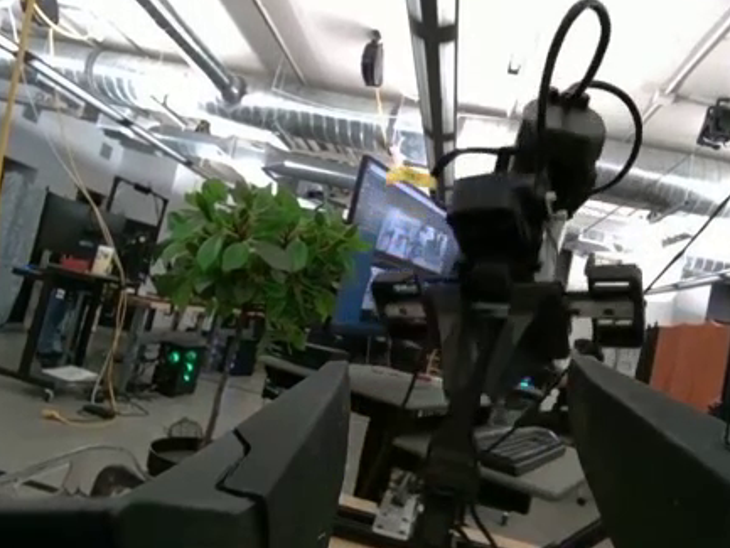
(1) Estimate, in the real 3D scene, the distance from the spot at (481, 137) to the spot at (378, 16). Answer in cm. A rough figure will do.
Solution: 115 centimetres.
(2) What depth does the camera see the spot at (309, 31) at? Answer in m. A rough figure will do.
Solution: 3.95 metres.
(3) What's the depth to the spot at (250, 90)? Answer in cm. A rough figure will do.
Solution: 466 centimetres.
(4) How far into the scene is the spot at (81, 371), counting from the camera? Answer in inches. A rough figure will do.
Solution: 163 inches.
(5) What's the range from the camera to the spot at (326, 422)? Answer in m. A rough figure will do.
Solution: 0.08 metres.
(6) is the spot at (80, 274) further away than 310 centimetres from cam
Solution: Yes.
